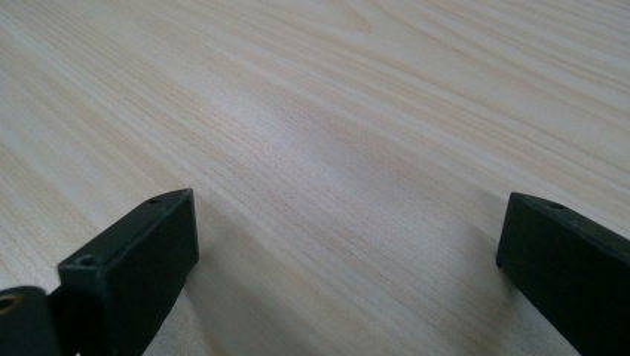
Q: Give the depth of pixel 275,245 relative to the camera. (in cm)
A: 10.1 centimeters
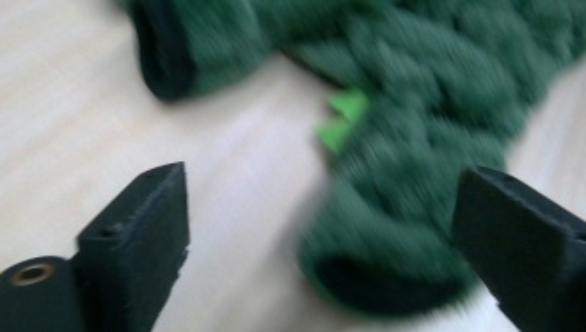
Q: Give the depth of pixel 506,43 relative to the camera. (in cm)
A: 19.5 centimeters
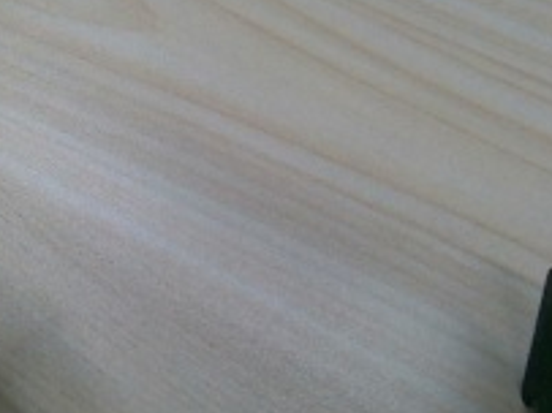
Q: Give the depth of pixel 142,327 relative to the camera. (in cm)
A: 10.1 centimeters
